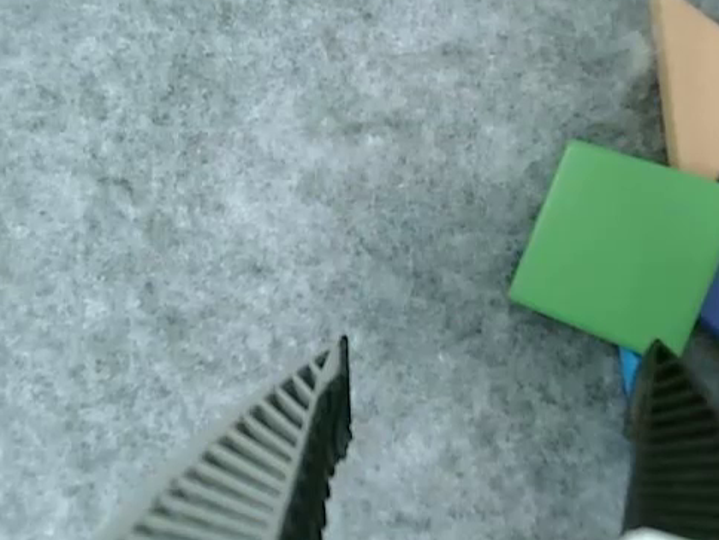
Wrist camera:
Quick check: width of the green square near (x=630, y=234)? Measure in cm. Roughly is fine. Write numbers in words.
Three centimetres

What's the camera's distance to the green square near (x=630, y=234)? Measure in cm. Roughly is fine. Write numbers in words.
Thirteen centimetres

